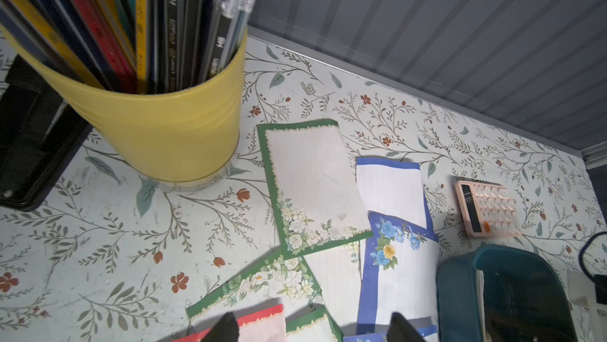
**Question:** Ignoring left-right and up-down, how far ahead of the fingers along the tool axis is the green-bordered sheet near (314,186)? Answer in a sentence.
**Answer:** In the gripper's forward direction, the gap from the tips to the green-bordered sheet near (314,186) measures 21.0 cm.

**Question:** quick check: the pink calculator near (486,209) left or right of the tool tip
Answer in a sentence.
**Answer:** The pink calculator near (486,209) lies to the gripper's right.

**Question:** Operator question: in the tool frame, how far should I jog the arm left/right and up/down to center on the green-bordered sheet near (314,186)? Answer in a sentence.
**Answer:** Aligning the claw with the green-bordered sheet near (314,186) in the gripper frame takes 0.3 cm right and 3.7 cm down.

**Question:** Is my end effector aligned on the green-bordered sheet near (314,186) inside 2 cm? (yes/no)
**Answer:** no

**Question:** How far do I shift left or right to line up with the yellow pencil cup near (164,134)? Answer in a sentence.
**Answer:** Taken left-right from the claw, the yellow pencil cup near (164,134) is located 8.9 cm left.

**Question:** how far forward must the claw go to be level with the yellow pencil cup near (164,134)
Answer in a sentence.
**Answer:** Along the gripper's pointing direction, the yellow pencil cup near (164,134) lies ahead of the fingertips by 7.5 cm.

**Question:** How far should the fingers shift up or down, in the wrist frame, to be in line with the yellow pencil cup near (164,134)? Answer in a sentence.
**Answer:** In the end effector frame, the vertical misalignment between the approach axis and the yellow pencil cup near (164,134) is 5.7 cm up.

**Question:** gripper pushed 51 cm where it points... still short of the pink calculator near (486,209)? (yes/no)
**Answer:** no

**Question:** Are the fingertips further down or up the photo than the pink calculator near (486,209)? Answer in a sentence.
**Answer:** The fingertips are further down in the photo.

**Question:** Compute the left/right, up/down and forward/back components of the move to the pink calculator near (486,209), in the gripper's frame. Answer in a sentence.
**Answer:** In the gripper's frame, the offset from the fingertips to the pink calculator near (486,209) is 28.8 cm right, 9.9 cm down and 25.9 cm forward.

